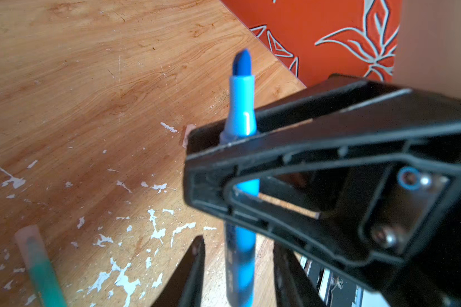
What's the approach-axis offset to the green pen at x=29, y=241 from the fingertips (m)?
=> 0.058 meters
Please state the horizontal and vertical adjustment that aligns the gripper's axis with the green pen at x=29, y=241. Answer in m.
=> 0.200 meters left, 0.079 meters down
